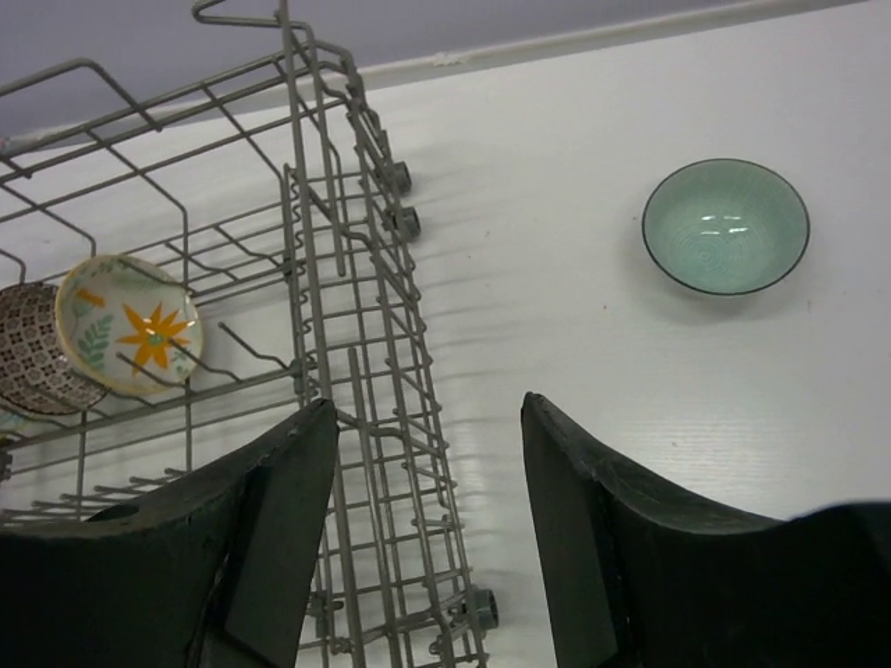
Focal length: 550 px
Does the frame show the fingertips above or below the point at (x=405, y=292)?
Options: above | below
below

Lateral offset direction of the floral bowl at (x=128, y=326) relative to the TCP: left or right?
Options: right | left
left

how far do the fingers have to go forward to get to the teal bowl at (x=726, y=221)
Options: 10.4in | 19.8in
10.4in

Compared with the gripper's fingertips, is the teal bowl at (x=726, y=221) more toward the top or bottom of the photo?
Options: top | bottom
top

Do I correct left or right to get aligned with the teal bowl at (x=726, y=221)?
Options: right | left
right

